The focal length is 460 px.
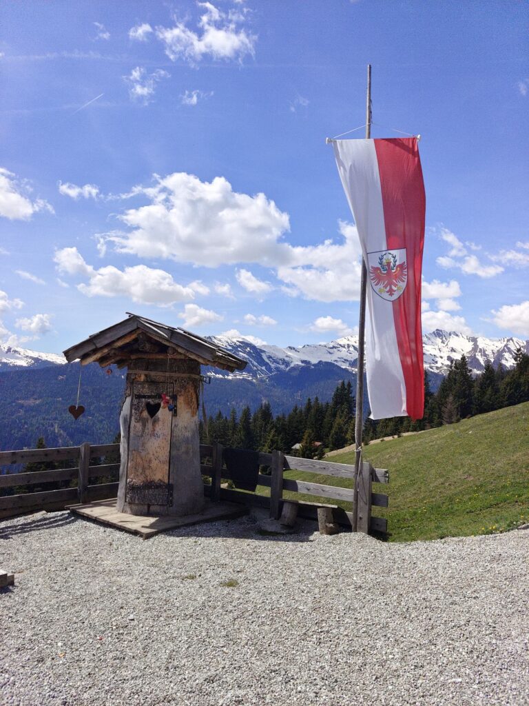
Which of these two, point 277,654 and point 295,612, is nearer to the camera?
point 277,654

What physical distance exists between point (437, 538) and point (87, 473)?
30.8 feet

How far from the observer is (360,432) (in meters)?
10.0

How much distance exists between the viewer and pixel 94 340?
11578 millimetres

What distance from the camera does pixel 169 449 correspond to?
1155 cm

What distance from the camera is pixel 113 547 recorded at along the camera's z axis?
30.4 ft

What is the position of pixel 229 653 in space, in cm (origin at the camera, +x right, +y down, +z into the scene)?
(-40, 338, 521)

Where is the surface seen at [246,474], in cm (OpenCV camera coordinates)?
(-48, 320, 1220)

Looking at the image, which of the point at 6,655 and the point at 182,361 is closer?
the point at 6,655

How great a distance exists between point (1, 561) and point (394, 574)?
22.9ft

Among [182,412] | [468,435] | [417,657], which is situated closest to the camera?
[417,657]

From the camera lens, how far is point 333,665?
16.1 feet

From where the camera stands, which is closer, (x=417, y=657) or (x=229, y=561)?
(x=417, y=657)

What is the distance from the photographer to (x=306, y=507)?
1120 centimetres

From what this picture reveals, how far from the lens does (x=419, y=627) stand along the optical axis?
5598 mm

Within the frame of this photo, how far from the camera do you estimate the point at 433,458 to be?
116 ft

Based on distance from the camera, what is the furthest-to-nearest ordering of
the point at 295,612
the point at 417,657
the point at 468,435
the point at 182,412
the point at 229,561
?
the point at 468,435 > the point at 182,412 > the point at 229,561 > the point at 295,612 > the point at 417,657

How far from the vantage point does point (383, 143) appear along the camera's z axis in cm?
960

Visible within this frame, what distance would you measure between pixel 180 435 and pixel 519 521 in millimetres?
8606

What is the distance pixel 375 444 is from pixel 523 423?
104 ft

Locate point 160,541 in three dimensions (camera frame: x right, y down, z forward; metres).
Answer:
(-2.16, 3.91, 9.60)

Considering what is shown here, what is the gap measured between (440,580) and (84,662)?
506cm

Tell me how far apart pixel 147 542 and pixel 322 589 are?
4.27 m
